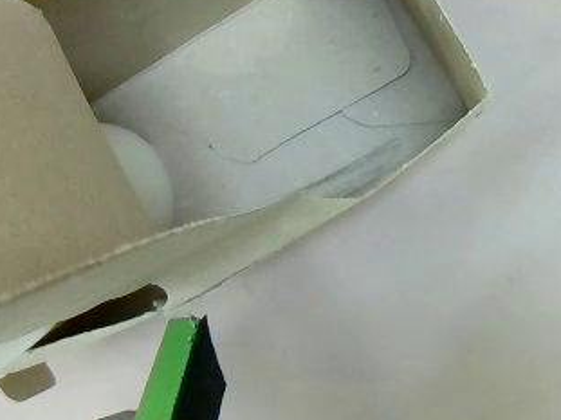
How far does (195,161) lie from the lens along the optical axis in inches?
10.10

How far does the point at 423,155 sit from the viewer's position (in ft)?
0.749

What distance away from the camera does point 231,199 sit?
0.253 metres

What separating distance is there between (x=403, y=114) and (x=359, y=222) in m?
0.043

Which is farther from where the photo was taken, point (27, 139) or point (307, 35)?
point (307, 35)

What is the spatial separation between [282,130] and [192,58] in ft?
0.158

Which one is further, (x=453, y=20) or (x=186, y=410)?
(x=453, y=20)

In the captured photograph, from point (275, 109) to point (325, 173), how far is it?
0.104ft

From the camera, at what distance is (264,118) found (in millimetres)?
249

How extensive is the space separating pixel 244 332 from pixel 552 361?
0.117 m

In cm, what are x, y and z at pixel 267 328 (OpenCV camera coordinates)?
(-0.5, 4.6, 25.0)

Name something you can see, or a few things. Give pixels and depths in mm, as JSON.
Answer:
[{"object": "carrier", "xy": [206, 103], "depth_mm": 255}]

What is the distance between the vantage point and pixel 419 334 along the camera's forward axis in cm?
23.5

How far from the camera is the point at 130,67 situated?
0.252 meters

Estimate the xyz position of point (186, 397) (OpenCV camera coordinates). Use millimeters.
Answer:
(-17, 34, 115)

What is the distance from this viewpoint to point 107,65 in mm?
239

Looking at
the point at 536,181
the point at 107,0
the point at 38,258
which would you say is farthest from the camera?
the point at 536,181

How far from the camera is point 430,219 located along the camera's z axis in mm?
233
